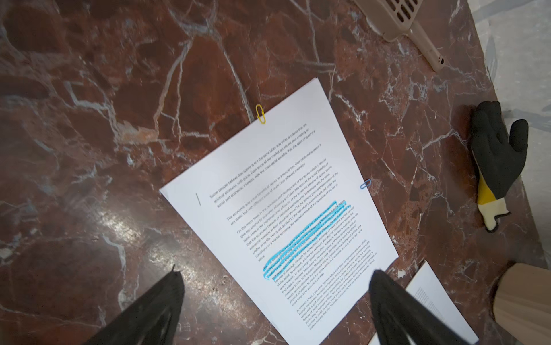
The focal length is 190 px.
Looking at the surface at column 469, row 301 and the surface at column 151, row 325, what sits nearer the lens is the surface at column 151, row 325.
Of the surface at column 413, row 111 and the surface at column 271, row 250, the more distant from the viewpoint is the surface at column 413, row 111.
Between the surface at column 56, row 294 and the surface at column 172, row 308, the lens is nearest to the surface at column 172, row 308.
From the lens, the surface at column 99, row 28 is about 6.4 inches away.
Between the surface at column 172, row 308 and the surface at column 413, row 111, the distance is 14.5 inches.
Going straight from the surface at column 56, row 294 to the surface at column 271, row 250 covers 8.0 inches.
